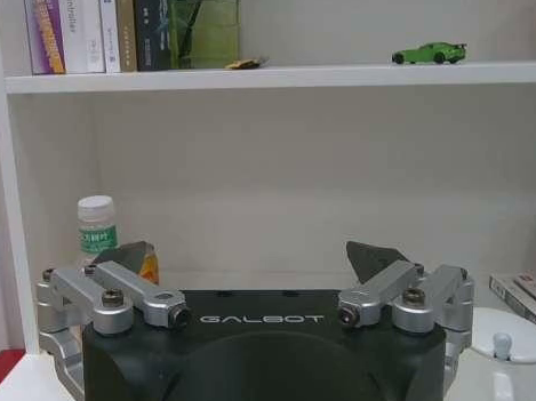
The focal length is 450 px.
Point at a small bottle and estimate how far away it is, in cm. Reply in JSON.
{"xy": [206, 18], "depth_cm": 57.0}
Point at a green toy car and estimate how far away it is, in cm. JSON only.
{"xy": [440, 53], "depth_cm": 50.8}
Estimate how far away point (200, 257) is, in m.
0.78
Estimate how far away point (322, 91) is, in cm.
69.7
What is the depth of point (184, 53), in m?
0.58
